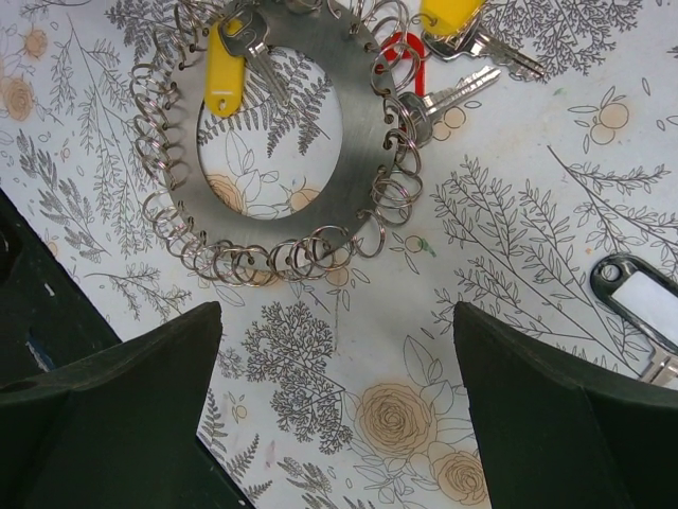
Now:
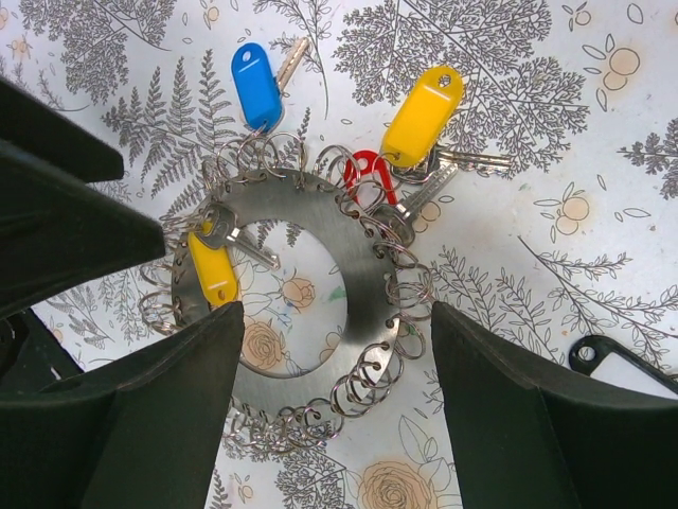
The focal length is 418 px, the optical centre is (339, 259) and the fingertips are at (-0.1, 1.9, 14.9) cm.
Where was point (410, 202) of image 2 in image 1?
[438, 98]
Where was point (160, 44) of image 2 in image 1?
out of view
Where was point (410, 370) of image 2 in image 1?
[419, 287]
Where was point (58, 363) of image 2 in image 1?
[52, 278]
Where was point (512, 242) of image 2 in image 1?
[540, 152]
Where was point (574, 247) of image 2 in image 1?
[608, 158]
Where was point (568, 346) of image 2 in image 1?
[591, 264]
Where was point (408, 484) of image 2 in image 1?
[408, 406]
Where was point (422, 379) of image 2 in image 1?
[431, 297]
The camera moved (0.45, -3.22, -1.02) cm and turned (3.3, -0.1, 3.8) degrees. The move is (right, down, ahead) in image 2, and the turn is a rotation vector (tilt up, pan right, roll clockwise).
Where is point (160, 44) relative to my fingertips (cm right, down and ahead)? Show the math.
Match in image 1: out of view, so can't triangulate
Depth ≈ 24.3 cm
Right of the camera ≈ -10.5 cm
Down from the camera ≈ -12.7 cm
Offset = (right, down, depth) − fingertips = (-10.5, -12.7, 24.3) − (-0.1, 1.9, 14.9) = (-10.4, -14.6, 9.4) cm
Between the fingers? no
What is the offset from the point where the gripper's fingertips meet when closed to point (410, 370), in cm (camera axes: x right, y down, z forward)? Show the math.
Match in image 1: (419, 287)
Lens distortion: small
Corrected for the turn = (419, 287) rotated by (-3.3, 0.1, -3.8) degrees = (423, 306)
Parallax in y = 306 − 370 = -64 px
Pixels from centre = 306 − 259 = 47 px
Depth = (focal length × move down − pixels from centre × move ahead) ÷ parallax = (418 × (-3.22) − 47 × (-1.02)) ÷ (-64) = (-1345.96 − (-47.94)) ÷ (-64) = -1298.02 ÷ (-64) = 20.3 cm
Right of the camera = (x − centre x) × depth ÷ focal length = (410 − 339) × 20.3 ÷ 418 = 3.4 cm
Down from the camera = (y − centre y) × depth ÷ focal length = (370 − 259) × 20.3 ÷ 418 = 5.4 cm
Offset = (right, down, depth) − fingertips = (3.4, 5.4, 20.3) − (-0.1, 1.9, 14.9) = (3.5, 3.5, 5.4) cm
Between the fingers? no
